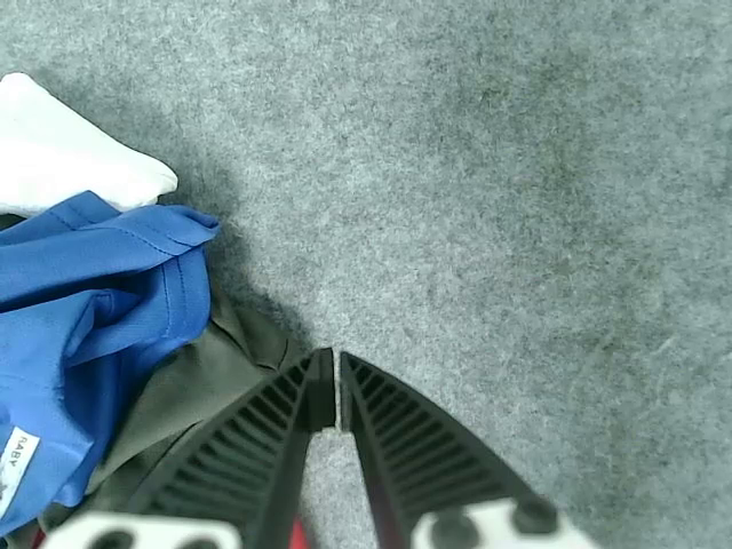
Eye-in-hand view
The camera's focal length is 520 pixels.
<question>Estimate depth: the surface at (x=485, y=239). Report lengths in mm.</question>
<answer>251mm</answer>
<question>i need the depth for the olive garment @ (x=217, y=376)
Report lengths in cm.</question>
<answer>22.5cm</answer>
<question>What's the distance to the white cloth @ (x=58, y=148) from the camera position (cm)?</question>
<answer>21.3cm</answer>
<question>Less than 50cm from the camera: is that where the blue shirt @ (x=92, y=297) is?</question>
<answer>yes</answer>
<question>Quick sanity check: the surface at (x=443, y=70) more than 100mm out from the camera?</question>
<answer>yes</answer>
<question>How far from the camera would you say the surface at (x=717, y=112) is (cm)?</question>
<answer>23.7cm</answer>
